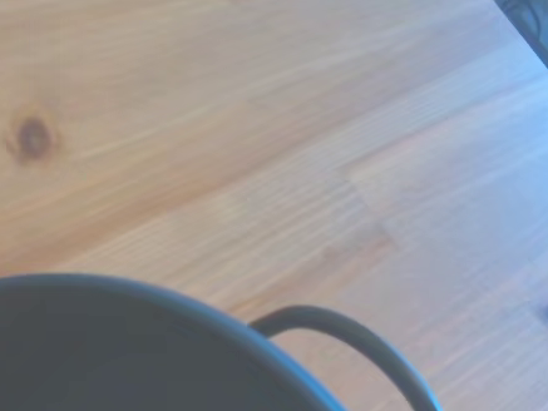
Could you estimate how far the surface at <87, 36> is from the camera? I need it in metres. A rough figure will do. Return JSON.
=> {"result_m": 0.35}
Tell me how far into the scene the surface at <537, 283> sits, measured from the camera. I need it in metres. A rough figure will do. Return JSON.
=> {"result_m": 0.39}
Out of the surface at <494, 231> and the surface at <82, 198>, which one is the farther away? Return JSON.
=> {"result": "surface at <494, 231>"}
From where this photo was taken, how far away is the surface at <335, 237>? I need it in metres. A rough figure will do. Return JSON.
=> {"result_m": 0.35}
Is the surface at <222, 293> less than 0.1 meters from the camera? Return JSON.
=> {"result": false}
